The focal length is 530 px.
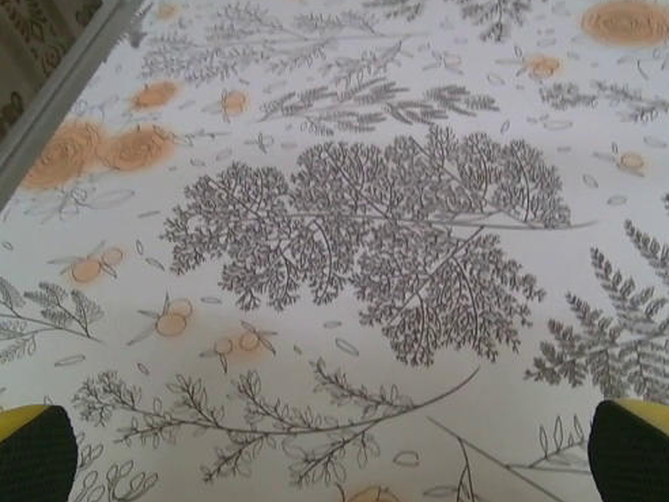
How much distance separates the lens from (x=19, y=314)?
0.20 m

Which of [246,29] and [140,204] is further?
[246,29]

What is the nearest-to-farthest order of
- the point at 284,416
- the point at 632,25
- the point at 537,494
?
the point at 537,494
the point at 284,416
the point at 632,25

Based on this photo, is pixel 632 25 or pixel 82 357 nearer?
pixel 82 357

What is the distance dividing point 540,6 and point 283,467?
251 millimetres

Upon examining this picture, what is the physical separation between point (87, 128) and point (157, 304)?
12.0cm

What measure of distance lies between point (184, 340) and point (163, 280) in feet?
0.09

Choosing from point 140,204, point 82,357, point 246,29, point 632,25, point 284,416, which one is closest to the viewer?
point 284,416

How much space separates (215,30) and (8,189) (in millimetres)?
140

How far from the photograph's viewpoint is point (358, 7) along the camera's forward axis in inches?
11.48

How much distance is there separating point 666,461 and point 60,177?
250 mm

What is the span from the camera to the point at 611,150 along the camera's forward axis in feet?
0.69

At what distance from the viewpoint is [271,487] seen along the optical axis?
0.504ft

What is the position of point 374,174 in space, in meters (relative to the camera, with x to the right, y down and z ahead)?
(0.016, -0.031, 0.218)

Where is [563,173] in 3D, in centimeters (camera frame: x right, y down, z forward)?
(8.9, -3.0, 20.6)

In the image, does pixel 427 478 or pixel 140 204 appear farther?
pixel 140 204

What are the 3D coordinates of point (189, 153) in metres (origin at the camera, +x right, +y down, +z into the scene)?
(-0.067, -0.045, 0.240)

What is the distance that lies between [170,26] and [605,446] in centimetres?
30.8

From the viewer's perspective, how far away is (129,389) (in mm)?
177

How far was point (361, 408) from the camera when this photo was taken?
0.536 ft

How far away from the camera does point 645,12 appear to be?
0.837 feet

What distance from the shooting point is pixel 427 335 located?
17.4cm

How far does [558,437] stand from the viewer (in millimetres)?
152
